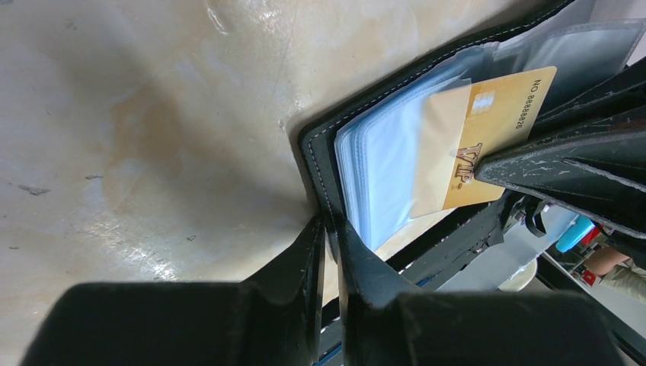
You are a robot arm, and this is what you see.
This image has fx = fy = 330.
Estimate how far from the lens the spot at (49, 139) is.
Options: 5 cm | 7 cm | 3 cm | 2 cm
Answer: 7 cm
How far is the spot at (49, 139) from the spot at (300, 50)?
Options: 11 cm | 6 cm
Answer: 6 cm
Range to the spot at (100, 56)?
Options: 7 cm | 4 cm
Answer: 7 cm
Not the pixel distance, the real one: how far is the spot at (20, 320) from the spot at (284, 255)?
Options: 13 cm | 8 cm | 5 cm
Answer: 8 cm
